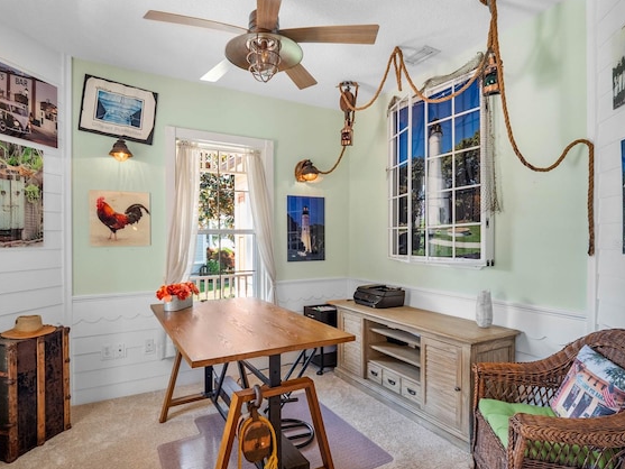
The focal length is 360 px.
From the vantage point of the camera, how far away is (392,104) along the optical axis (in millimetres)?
3904

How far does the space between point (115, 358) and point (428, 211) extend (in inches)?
127

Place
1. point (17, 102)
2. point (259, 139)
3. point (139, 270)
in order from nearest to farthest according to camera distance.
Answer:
point (17, 102) → point (139, 270) → point (259, 139)

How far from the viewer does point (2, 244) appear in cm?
259

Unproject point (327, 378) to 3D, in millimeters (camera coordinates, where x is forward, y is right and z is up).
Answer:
(3730, 149, -1508)

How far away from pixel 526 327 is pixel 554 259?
0.53 metres

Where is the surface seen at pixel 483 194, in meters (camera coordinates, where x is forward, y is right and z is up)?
(2.94, 1.35, 0.31)

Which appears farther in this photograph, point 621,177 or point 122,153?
point 122,153

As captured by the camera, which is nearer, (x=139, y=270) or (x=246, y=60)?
(x=246, y=60)

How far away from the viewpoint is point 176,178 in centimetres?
354

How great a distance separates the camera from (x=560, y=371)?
2116mm

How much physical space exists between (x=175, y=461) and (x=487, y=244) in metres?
2.76

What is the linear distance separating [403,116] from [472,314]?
2.06 m

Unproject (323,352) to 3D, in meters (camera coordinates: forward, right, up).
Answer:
(3.95, 0.12, -1.31)

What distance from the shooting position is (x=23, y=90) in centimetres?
276

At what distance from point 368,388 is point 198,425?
1.55m

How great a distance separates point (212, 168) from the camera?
3.84 metres

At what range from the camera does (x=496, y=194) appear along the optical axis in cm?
294

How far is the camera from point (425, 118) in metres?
3.48

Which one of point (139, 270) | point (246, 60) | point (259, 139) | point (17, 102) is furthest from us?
point (259, 139)

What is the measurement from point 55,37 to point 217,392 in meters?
3.01

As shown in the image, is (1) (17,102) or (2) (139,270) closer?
(1) (17,102)

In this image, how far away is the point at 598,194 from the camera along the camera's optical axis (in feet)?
7.66
